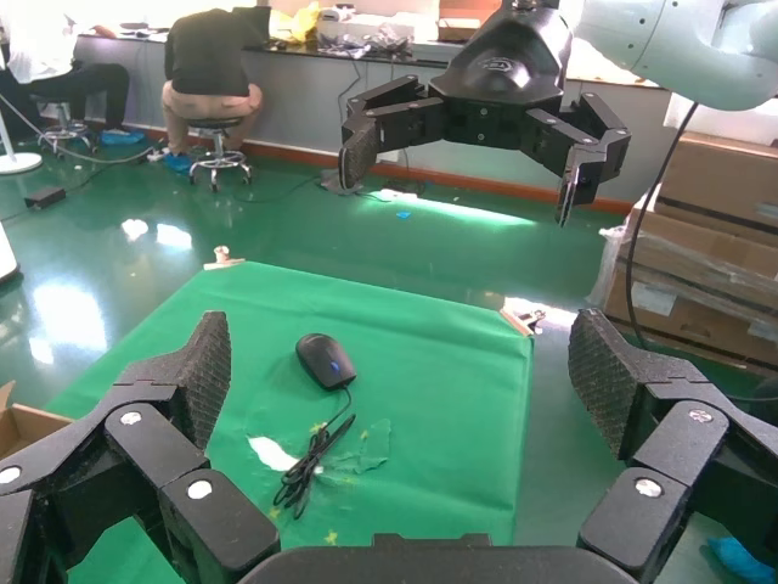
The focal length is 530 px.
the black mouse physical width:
0.06 m
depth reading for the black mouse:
0.73 m
